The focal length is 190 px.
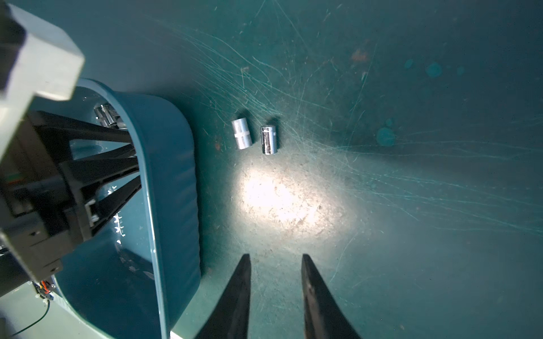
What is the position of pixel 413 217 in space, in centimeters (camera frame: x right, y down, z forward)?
(10.4, 3.6, 13.8)

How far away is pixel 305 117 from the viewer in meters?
0.15

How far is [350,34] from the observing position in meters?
0.12

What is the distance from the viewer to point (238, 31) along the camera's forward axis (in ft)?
0.48

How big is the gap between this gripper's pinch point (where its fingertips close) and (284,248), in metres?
0.09

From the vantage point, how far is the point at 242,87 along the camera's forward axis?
0.16m

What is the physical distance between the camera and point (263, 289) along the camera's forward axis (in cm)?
20.0

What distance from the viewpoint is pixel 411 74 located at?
0.392ft

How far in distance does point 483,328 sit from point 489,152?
0.408ft

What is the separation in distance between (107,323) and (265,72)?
29.3 cm

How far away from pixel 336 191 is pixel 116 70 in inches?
9.50

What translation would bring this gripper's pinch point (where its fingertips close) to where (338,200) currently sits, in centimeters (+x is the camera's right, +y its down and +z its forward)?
(5.4, -2.4, 5.8)

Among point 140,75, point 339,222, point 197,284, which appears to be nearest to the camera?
point 339,222

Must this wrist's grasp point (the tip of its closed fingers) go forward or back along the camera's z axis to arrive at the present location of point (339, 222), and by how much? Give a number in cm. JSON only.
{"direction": "forward", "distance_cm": 6.1}

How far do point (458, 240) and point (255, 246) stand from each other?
15.9 centimetres

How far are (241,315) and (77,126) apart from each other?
168 mm

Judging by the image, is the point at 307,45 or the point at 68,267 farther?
the point at 68,267

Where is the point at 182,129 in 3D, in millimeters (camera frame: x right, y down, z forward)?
(-75, -28, 164)

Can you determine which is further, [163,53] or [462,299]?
[163,53]

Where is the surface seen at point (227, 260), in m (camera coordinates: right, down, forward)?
(-0.047, 0.097, 0.207)

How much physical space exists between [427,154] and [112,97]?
205mm

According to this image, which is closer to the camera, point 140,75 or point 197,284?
point 140,75

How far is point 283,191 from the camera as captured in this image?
166mm

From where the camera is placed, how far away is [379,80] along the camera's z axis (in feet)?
0.41

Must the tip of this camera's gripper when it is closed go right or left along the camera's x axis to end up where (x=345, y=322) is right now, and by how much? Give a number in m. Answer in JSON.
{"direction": "right", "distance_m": 0.023}

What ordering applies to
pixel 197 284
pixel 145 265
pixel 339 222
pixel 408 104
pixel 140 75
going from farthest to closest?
pixel 145 265 → pixel 197 284 → pixel 140 75 → pixel 339 222 → pixel 408 104

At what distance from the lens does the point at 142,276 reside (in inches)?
9.87
